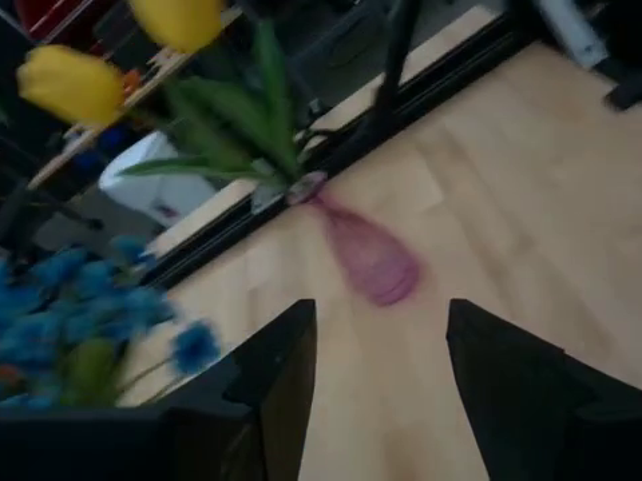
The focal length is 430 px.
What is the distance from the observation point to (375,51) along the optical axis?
2598mm

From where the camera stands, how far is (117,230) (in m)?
3.577

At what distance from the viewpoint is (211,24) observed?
0.226 metres

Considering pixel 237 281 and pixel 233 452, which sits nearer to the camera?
pixel 233 452

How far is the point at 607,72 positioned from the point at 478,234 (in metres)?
0.216

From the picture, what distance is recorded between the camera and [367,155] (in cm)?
59.5

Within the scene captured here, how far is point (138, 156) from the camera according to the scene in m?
2.294

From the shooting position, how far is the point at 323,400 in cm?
40.1

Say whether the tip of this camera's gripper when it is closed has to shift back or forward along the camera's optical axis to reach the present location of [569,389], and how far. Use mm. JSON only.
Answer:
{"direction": "back", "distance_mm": 49}

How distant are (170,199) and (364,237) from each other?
88.39 inches

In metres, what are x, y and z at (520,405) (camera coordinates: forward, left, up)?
(0.070, -0.034, -0.028)

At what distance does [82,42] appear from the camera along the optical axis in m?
3.264

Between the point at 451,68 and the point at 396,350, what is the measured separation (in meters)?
0.388

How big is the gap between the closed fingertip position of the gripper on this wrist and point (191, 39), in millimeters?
188

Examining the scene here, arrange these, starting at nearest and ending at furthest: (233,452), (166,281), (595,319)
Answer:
1. (233,452)
2. (595,319)
3. (166,281)

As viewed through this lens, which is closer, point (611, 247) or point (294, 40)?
point (611, 247)

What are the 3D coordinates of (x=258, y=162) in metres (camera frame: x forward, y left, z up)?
(0.312, 0.044, 0.055)

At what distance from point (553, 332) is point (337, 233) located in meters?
0.185

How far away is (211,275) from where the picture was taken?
2.165 feet

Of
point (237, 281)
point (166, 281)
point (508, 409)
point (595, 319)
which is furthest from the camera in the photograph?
point (166, 281)

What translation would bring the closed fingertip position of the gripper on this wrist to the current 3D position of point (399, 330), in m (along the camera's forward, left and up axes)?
(0.284, -0.054, -0.063)

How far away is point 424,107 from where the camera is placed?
56.2cm

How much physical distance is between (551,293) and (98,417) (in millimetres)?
350

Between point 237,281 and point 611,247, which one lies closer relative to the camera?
point 611,247

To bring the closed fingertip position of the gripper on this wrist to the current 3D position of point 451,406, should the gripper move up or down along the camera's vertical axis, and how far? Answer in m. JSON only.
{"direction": "down", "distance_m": 0.107}

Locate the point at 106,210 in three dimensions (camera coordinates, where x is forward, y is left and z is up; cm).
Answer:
(407.2, 194.6, 27.2)

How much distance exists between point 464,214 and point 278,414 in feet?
1.287
